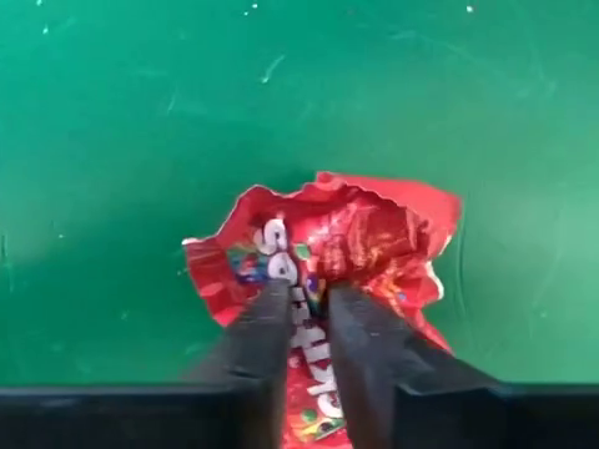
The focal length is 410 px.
What's the 3D distance the point at <312, 43> to the point at <370, 79> (centimetres)? 1.5 cm
Give me the range from the camera to the point at <312, 43>. (in centimetres) 9.0 cm
I need to know which of the point at <135, 391> and the point at <102, 188> is farther from the camera. the point at <102, 188>
Estimate depth: the point at <370, 79>. (in centimetres) 9.3 cm
What's the depth to the point at <368, 304> (centimetres)? 9.0 cm
Estimate depth: the point at <577, 141>. (in centimetres) 10.0 cm
Is distance camera to the point at <306, 417> smaller than 19 cm? (Y/N) Y
